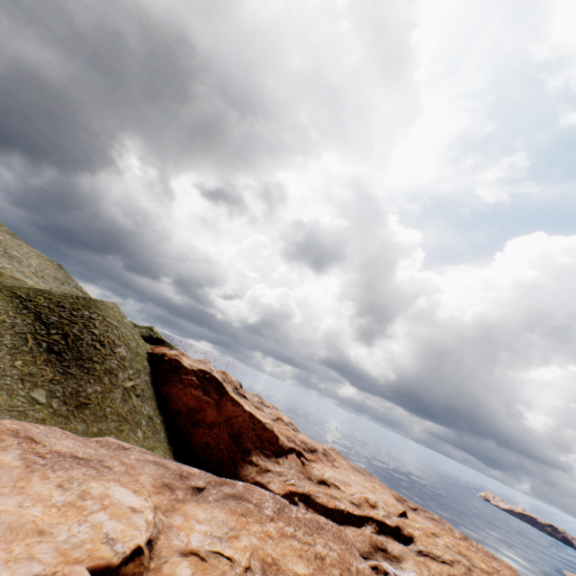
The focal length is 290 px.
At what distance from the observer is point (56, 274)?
60.9 m

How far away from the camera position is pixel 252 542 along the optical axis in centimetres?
2070

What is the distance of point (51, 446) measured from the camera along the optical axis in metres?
19.2

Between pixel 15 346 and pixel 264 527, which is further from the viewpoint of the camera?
pixel 15 346

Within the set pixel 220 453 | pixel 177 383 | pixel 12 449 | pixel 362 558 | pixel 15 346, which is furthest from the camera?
pixel 177 383

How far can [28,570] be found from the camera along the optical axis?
11.8 m

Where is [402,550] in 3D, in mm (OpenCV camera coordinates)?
(11050, 25264, 27734)

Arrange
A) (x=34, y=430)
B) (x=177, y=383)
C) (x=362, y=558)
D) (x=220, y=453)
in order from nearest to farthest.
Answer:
(x=34, y=430), (x=362, y=558), (x=220, y=453), (x=177, y=383)

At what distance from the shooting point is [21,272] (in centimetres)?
4822

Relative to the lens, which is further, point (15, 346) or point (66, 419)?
point (15, 346)

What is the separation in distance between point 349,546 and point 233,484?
11.0 meters

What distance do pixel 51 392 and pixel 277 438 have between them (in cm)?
2952

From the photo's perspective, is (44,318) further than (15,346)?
Yes

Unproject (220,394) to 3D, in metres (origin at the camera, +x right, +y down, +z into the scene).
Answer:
(-9.39, 14.93, 40.31)

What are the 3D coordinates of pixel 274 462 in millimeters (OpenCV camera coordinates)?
(-1962, 24490, 40500)

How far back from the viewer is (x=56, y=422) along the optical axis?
23.5 m

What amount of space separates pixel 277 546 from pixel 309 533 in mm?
3817

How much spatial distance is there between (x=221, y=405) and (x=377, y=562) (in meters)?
23.8

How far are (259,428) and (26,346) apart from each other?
29.2 m

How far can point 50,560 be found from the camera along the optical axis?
41.2 ft

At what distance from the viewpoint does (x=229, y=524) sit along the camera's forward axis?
853 inches

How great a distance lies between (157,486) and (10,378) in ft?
50.0

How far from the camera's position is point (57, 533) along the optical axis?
13.9 meters
